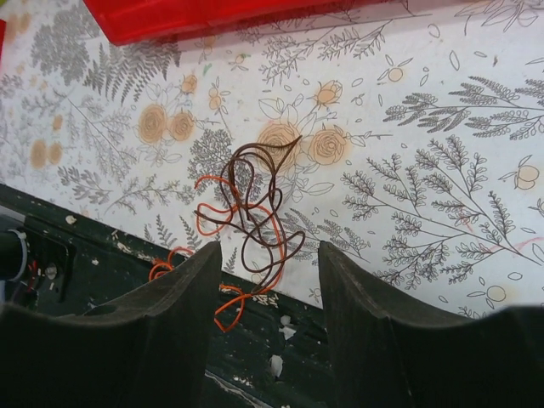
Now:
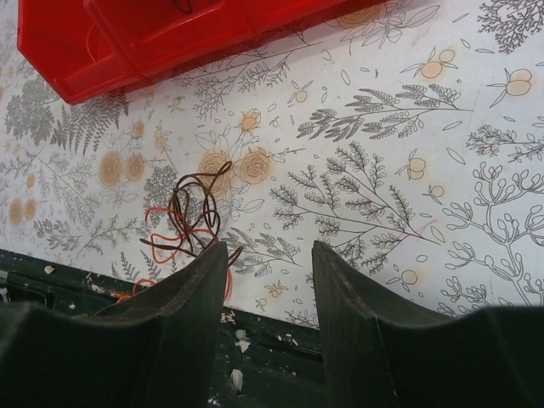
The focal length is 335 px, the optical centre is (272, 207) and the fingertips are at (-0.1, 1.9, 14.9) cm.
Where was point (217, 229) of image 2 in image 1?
[276, 208]
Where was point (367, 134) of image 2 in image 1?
[471, 130]
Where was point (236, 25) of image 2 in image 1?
out of view
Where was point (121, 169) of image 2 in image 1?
[165, 125]
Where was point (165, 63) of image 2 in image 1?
[236, 13]
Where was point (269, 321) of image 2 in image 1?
[316, 311]
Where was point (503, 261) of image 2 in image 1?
out of view
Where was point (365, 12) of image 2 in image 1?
out of view
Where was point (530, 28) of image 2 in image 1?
out of view
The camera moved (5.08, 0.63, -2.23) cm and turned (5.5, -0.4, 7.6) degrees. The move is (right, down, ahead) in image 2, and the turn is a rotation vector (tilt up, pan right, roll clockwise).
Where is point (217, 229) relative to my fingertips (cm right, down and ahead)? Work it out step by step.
Match in image 1: (276, 208)
Lens distortion: small
With the camera's turn undone = (276, 208) rotated by (-5.5, 0.4, -7.6) degrees = (281, 239)
Disparity in x = 281 − 217 = 64 px
Pixels from centre = 281 − 272 = 9 px
Depth = (focal length × move right − pixels from centre × move ahead) ÷ disparity = (335 × 5.08 − 9 × (-2.23)) ÷ 64 = (1701.8 − (-20.07)) ÷ 64 = 1721.87 ÷ 64 = 26.9 cm
Right of the camera = (x − centre x) × depth ÷ focal length = (217 − 272) × 26.9 ÷ 335 = -4.4 cm
Down from the camera = (y − centre y) × depth ÷ focal length = (229 − 207) × 26.9 ÷ 335 = 1.8 cm
From the fingertips = (right, down, depth) − fingertips = (-4.4, 1.8, 26.9) − (-0.1, 1.9, 14.9) = (-4.3, -0.1, 12.0) cm
Would closing now pinch that exact spot? no
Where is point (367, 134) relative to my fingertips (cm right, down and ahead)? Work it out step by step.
Match in image 1: (471, 130)
Lens distortion: small
With the camera's turn undone = (471, 130) rotated by (-5.5, 0.4, -7.6) degrees = (460, 138)
Disparity in x = 460 − 367 = 93 px
Pixels from centre = 460 − 272 = 188 px
Depth = (focal length × move right − pixels from centre × move ahead) ÷ disparity = (335 × 5.08 − 188 × (-2.23)) ÷ 93 = (1701.8 − (-419.24)) ÷ 93 = 2121.04 ÷ 93 = 22.8 cm
Right of the camera = (x − centre x) × depth ÷ focal length = (367 − 272) × 22.8 ÷ 335 = 6.5 cm
Down from the camera = (y − centre y) × depth ÷ focal length = (134 − 207) × 22.8 ÷ 335 = -5.0 cm
From the fingertips = (right, down, depth) − fingertips = (6.5, -5.0, 22.8) − (-0.1, 1.9, 14.9) = (6.6, -6.9, 7.9) cm
Would closing now pinch that exact spot? no
